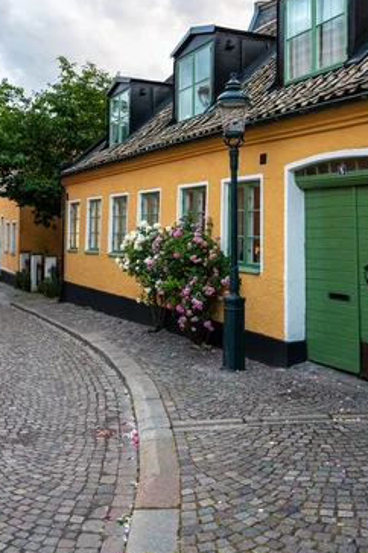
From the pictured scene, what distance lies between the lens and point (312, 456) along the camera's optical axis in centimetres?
479

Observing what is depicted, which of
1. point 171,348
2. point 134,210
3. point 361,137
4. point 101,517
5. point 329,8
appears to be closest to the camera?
point 101,517

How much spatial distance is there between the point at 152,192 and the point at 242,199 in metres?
3.22

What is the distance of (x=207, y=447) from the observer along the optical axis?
5070mm

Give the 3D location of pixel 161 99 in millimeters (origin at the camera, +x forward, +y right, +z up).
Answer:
(14812, -599, 4869)

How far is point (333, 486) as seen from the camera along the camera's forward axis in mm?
4206

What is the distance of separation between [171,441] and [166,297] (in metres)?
4.45

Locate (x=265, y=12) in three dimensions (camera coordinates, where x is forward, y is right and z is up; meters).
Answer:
(13.89, 2.14, 6.88)

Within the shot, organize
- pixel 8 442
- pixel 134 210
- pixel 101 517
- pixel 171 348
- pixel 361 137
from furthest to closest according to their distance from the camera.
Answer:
pixel 134 210 → pixel 171 348 → pixel 361 137 → pixel 8 442 → pixel 101 517

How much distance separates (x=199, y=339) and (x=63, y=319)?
4593 millimetres

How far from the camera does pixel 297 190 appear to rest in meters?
7.80

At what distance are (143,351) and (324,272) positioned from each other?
10.8 feet

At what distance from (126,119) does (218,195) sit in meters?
6.23

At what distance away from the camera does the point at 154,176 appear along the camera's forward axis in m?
11.5

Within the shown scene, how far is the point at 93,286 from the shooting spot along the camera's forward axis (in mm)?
14671

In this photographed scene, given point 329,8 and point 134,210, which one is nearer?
point 329,8

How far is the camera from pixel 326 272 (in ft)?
24.7

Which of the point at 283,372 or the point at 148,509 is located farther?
the point at 283,372

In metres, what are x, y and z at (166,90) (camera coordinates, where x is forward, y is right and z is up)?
(14.75, -0.47, 5.11)

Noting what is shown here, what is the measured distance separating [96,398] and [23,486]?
2.52 metres

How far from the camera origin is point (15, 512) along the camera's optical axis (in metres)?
4.00

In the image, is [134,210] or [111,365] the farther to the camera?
[134,210]

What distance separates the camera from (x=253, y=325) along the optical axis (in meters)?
8.56
